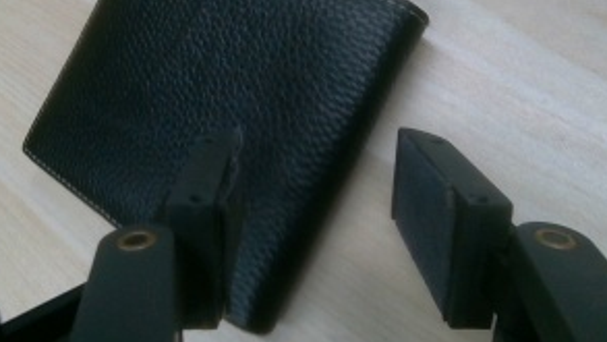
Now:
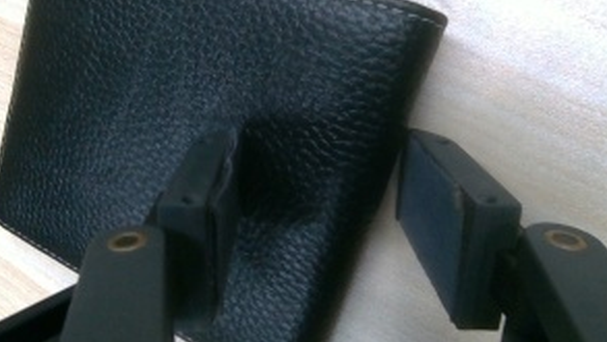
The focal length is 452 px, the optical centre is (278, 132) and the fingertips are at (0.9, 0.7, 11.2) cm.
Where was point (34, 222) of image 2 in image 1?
[61, 163]
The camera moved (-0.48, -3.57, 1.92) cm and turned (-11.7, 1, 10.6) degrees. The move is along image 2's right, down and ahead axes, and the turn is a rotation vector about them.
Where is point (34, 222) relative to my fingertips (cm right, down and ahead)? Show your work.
In image 1: (61, 163)
Lens distortion: small
Corrected for the turn = (61, 163) rotated by (11.7, -1, -10.6) degrees = (53, 111)
Disparity in y = 111 - 222 = -111 px
Pixels from centre = 111 - 132 = -21 px
Depth = (focal length * move down - pixels from centre * move ahead) / disparity = (452 * (-3.57) - (-21) * 1.92) / (-111) = (-1613.64 - (-40.32)) / (-111) = -1573.32 / (-111) = 14.2 cm
Right of the camera = (x - centre x) * depth / focal length = (34 - 278) * 14.2 / 452 = -7.7 cm
Down from the camera = (y - centre y) * depth / focal length = (222 - 132) * 14.2 / 452 = 2.8 cm
From the fingertips = (right, down, depth) - fingertips = (-7.7, 2.8, 14.2) - (0.9, 0.7, 11.2) = (-8.6, 2.1, 3.0) cm
Between the fingers? no
